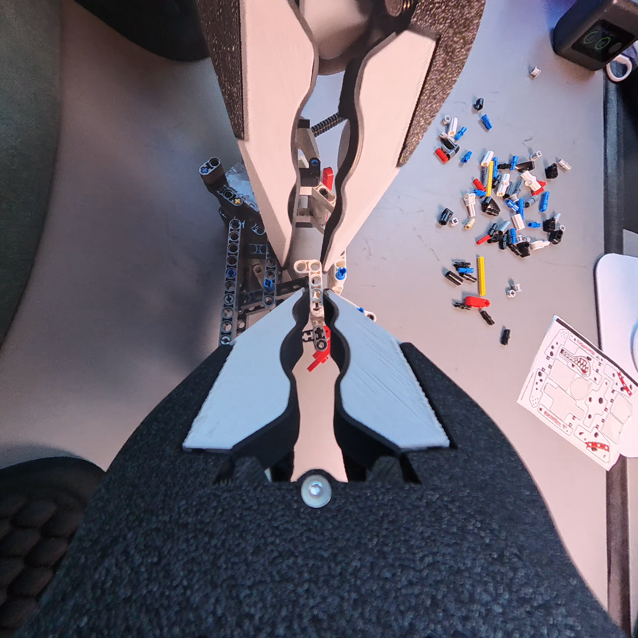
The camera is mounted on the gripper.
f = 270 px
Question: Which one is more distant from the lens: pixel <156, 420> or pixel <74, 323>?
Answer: pixel <74, 323>

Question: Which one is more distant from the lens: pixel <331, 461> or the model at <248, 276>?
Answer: pixel <331, 461>

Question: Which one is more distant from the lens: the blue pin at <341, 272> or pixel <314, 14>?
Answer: blue pin at <341, 272>

